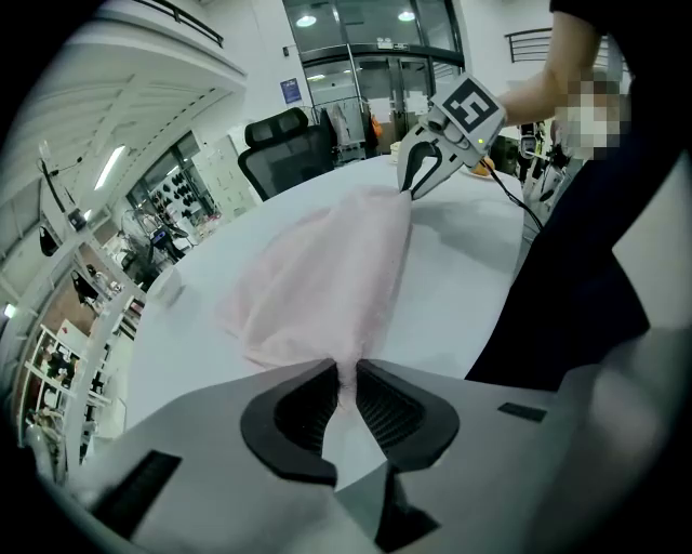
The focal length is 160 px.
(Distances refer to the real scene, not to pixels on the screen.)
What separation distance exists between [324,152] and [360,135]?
120.23 inches

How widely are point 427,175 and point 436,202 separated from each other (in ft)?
0.323

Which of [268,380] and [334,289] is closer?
[268,380]

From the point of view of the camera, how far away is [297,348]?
13.8 cm

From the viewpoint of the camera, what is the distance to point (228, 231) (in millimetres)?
425

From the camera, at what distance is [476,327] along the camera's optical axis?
128 millimetres

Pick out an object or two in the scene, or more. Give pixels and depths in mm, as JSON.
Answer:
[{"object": "black office chair", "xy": [284, 150], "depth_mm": 739}, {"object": "pink towel", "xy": [335, 287], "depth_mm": 171}]

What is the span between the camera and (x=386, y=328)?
0.149m

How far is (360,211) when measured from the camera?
25.1 cm

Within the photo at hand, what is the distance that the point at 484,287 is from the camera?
152 mm

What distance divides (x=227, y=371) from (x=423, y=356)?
0.205 metres

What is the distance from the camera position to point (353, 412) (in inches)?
4.57

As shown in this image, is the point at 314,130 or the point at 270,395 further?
the point at 314,130

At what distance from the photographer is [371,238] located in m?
0.208

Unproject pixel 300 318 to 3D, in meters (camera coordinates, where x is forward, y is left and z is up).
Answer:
(0.156, 0.046, -0.041)

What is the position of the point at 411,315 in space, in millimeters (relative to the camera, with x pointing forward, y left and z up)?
(152, -64, -38)

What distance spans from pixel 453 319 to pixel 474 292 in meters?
0.045
